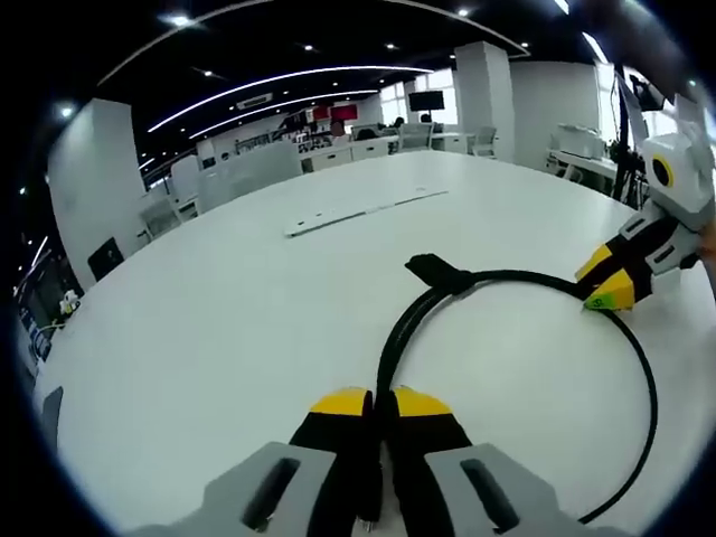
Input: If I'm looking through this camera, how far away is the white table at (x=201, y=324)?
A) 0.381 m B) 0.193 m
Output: B) 0.193 m
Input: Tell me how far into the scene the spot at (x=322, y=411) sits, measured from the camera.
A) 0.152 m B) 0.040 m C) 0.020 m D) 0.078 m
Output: D) 0.078 m
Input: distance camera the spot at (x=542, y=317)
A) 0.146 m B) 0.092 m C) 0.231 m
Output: A) 0.146 m
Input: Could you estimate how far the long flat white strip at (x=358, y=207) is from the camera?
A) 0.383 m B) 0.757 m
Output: A) 0.383 m
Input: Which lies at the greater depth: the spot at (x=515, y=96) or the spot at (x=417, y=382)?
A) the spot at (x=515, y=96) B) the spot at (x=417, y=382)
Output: A) the spot at (x=515, y=96)
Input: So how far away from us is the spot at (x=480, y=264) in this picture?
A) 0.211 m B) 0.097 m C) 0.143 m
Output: A) 0.211 m
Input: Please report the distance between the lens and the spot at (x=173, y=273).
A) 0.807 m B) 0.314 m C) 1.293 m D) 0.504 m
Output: B) 0.314 m
